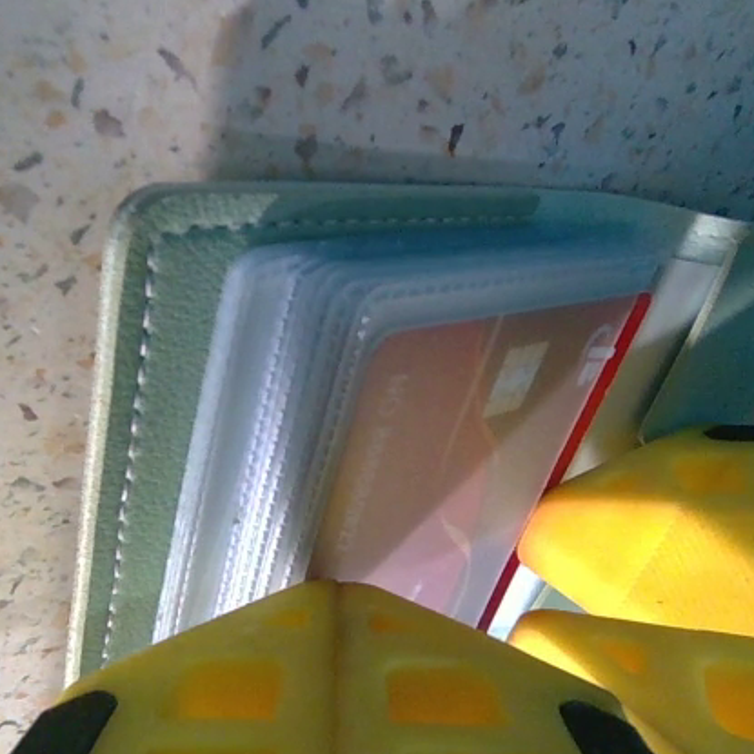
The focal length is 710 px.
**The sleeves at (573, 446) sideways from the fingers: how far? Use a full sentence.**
The arm's lateral step to align the jaws with the sleeves at (573, 446) is 39 millimeters to the right.

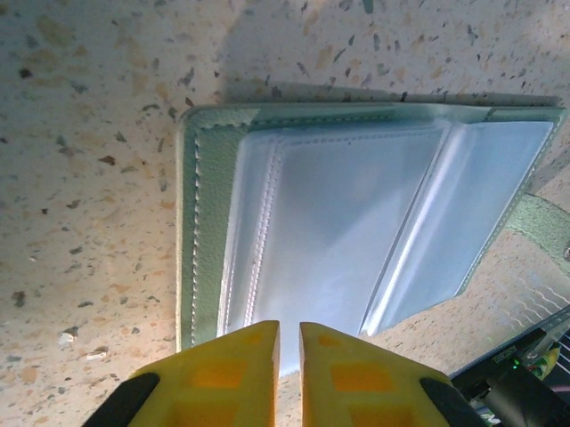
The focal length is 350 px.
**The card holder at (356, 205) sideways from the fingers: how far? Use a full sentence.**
The arm's lateral step to align the jaws with the card holder at (356, 205) is 19 millimeters to the right.

